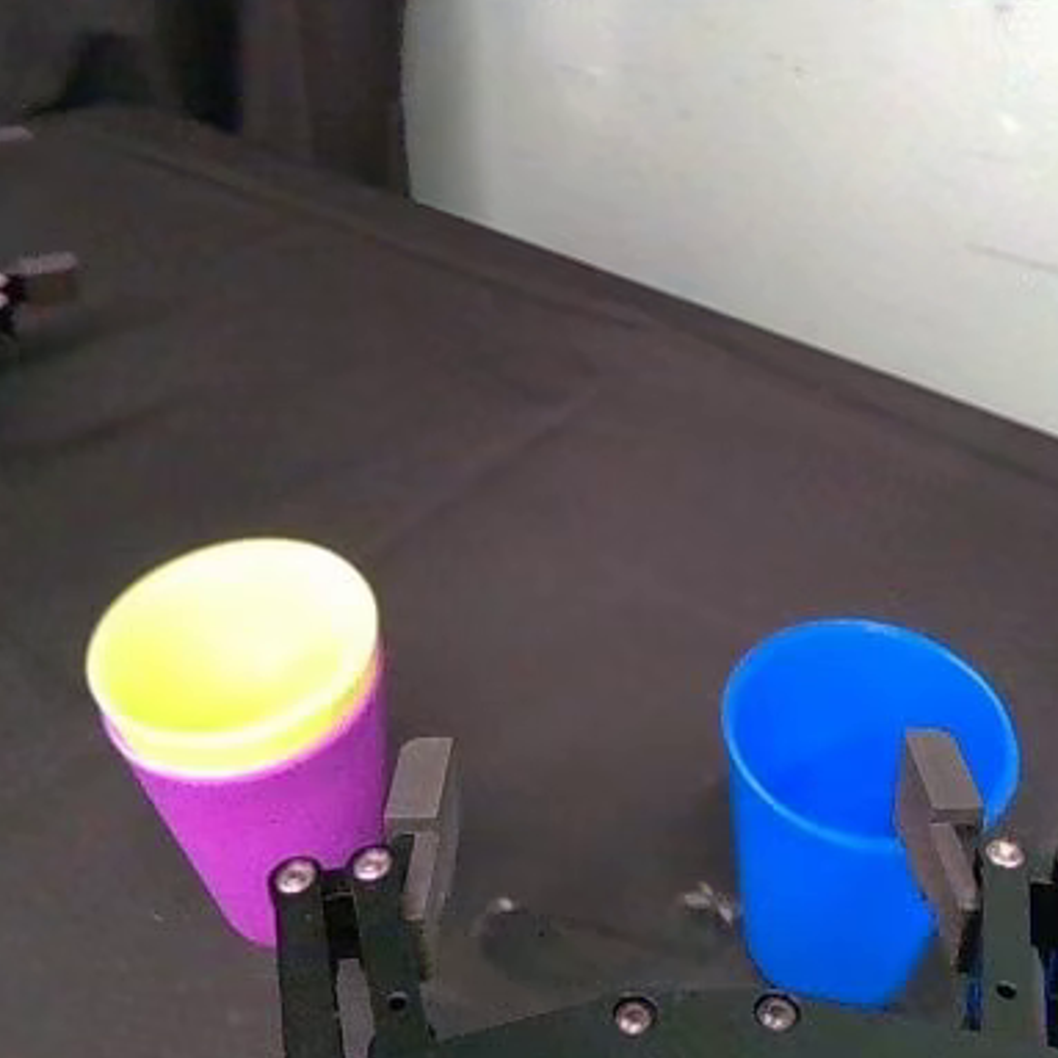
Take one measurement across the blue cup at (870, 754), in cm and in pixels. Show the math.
Physical size ≈ 9.0 cm
Edge pixels: (856, 619), (897, 990)
Size in pixels = √((897 − 856)² + (990 − 619)²) = 373 px
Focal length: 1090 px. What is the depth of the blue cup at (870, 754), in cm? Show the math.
Distance from the camera = focal length × physical size ÷ size in pixels = 1090 × 9.0 ÷ 373 = 26.3 cm
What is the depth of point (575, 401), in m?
0.50
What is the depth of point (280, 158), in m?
0.75
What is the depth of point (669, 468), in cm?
45.7
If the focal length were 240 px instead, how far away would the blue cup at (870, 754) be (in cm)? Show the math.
Distance from the camera = focal length × physical size ÷ size in pixels = 240 × 9.0 ÷ 373 = 5.8 cm
